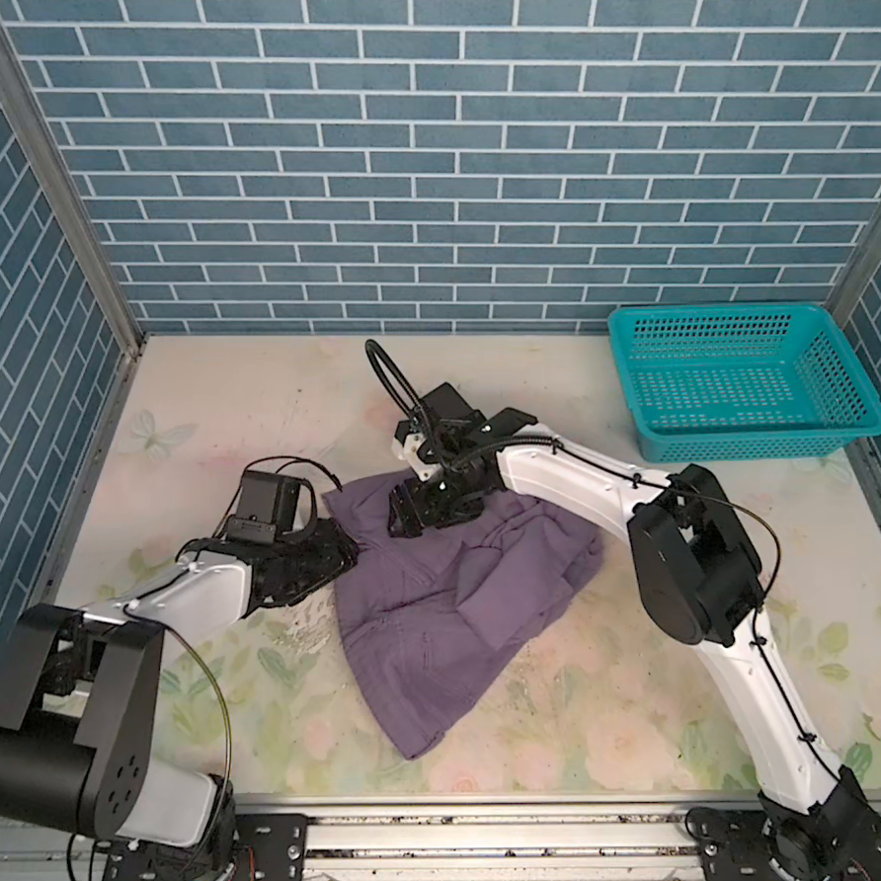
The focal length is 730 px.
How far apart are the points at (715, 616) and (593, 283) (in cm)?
69.8
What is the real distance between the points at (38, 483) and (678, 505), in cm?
84.7
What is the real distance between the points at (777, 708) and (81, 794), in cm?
54.2
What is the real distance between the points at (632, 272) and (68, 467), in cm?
92.0
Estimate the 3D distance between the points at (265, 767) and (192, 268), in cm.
74.3
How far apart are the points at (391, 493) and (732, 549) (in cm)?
42.1
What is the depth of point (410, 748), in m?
0.80
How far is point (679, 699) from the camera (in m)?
0.86
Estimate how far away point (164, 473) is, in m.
1.07
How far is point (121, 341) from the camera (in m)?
1.24
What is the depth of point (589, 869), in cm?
74.9
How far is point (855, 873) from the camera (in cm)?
74.2
